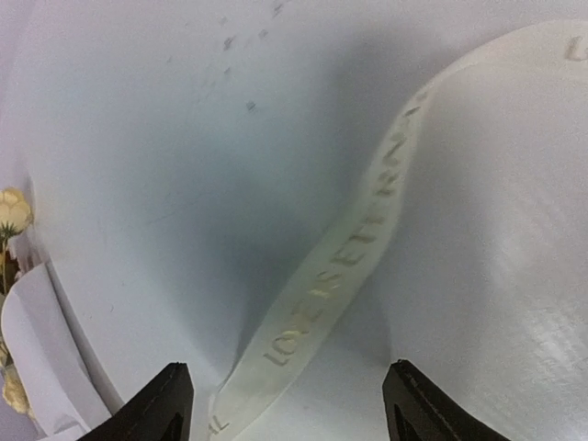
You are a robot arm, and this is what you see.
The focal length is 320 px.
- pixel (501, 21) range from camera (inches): 3
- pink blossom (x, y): not in view
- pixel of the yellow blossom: (11, 209)
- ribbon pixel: (340, 266)
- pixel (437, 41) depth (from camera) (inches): 3
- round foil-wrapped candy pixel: not found
